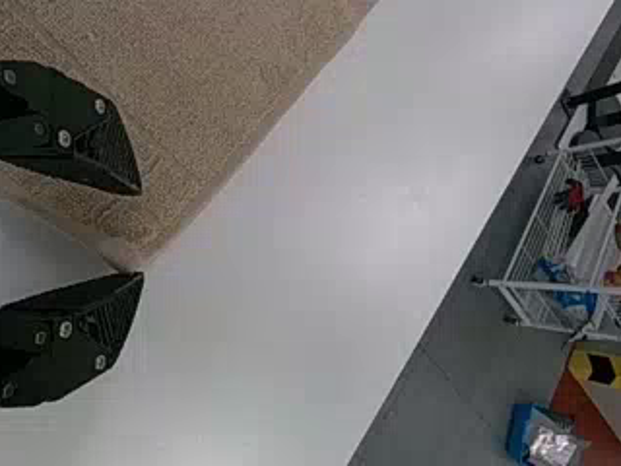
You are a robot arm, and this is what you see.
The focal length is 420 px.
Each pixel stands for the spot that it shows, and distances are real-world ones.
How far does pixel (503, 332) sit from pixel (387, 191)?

The distance is about 161.8 centimetres.

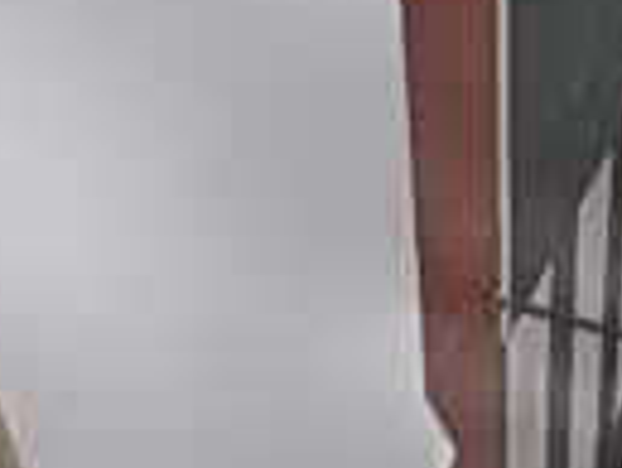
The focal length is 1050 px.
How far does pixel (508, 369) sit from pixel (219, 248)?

The distance is about 393.9 centimetres.

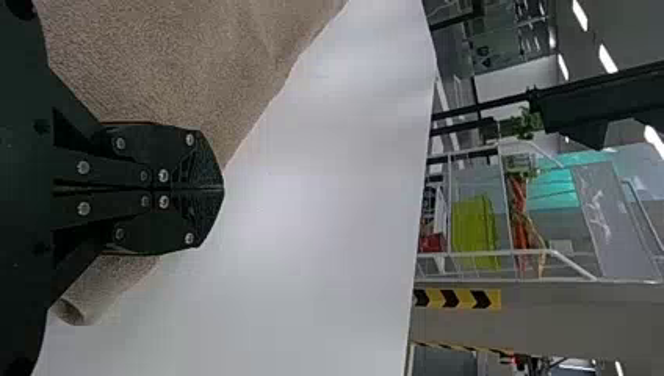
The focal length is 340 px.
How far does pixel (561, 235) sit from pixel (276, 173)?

The distance is about 241.0 centimetres.

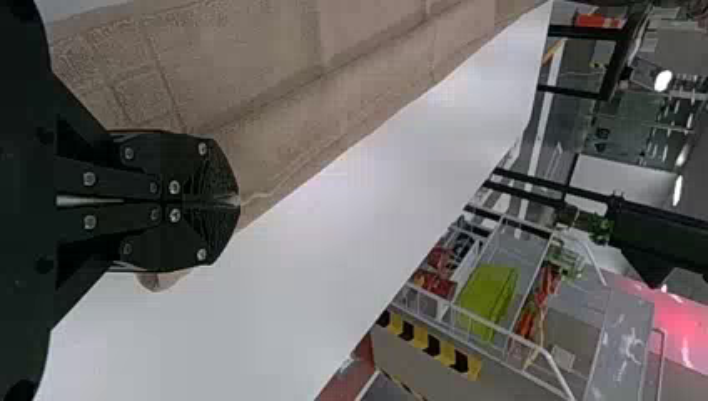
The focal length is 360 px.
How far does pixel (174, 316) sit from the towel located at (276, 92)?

The distance is about 21.8 centimetres.

